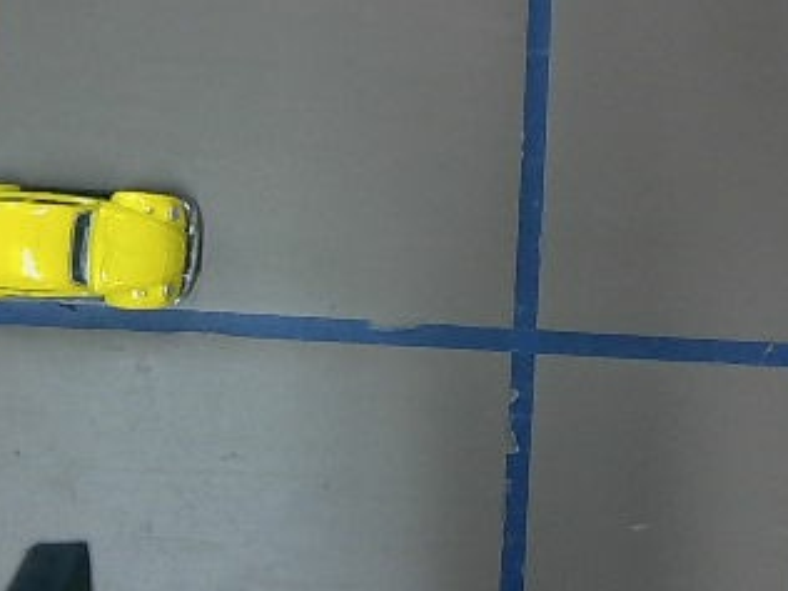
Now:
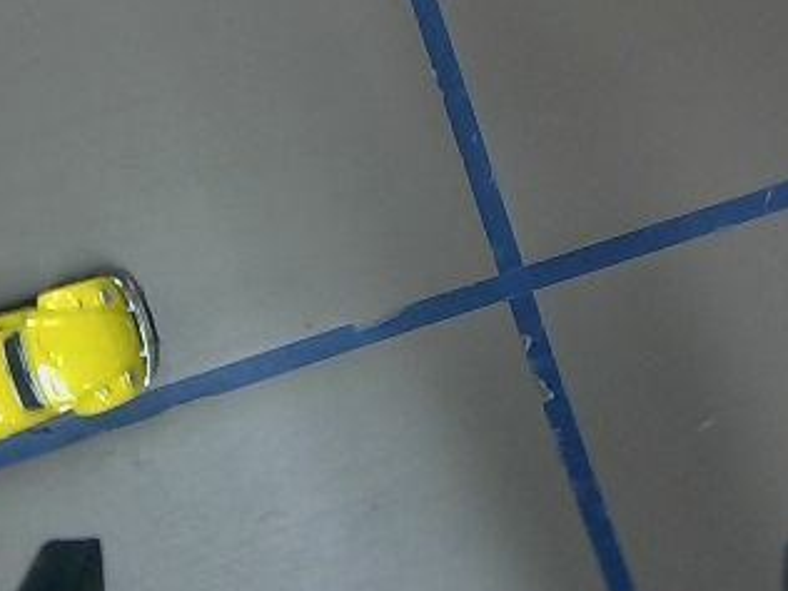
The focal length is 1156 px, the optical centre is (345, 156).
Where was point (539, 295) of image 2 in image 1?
[540, 359]
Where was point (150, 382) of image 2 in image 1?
[180, 301]
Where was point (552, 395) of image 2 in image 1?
[517, 449]
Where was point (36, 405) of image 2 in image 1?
[81, 280]
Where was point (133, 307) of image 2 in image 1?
[192, 232]
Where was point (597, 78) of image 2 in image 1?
[656, 191]
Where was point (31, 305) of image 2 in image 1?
[104, 197]
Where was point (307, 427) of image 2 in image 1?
[295, 394]
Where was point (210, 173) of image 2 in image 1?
[297, 145]
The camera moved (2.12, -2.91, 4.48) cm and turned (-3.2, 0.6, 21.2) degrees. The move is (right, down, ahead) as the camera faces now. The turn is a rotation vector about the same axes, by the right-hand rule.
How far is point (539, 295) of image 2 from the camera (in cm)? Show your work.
In image 1: (540, 359)
Lens distortion: small
Corrected for the turn = (540, 359) rotated by (3.2, -0.6, -21.2) degrees = (575, 213)
Parallax in y = 213 − 295 = -82 px
Pixels from centre = 213 − 156 = 57 px
Depth = (focal length × move down − pixels from centre × move ahead) ÷ parallax = (1156 × (-2.91) − 57 × 4.48) ÷ (-82) = (-3363.96 − 255.36) ÷ (-82) = -3619.32 ÷ (-82) = 44.1 cm
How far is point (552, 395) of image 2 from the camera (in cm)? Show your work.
In image 1: (517, 449)
Lens distortion: small
Corrected for the turn = (517, 449) rotated by (3.2, -0.6, -21.2) degrees = (584, 304)
Parallax in y = 304 − 395 = -91 px
Pixels from centre = 304 − 156 = 148 px
Depth = (focal length × move down − pixels from centre × move ahead) ÷ parallax = (1156 × (-2.91) − 148 × 4.48) ÷ (-91) = (-3363.96 − 663.04) ÷ (-91) = -4027 ÷ (-91) = 44.3 cm
